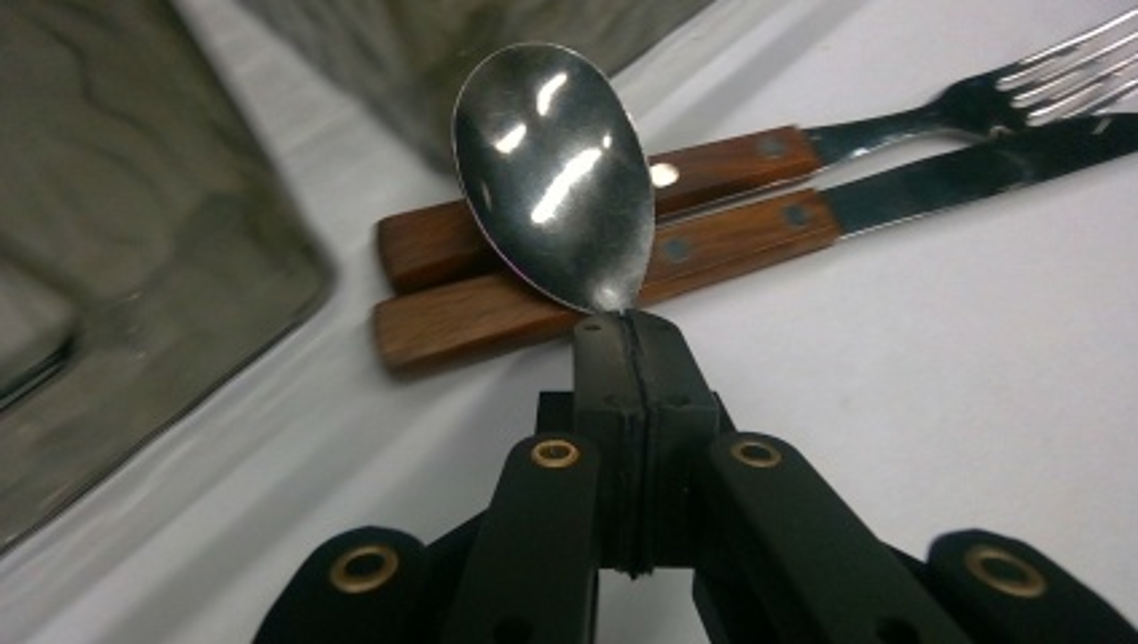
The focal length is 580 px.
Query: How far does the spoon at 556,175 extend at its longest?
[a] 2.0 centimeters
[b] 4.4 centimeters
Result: [b] 4.4 centimeters
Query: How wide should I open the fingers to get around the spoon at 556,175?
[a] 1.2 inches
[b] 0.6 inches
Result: [a] 1.2 inches
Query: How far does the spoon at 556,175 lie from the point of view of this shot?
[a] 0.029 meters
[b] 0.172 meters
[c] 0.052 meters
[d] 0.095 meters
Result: [d] 0.095 meters
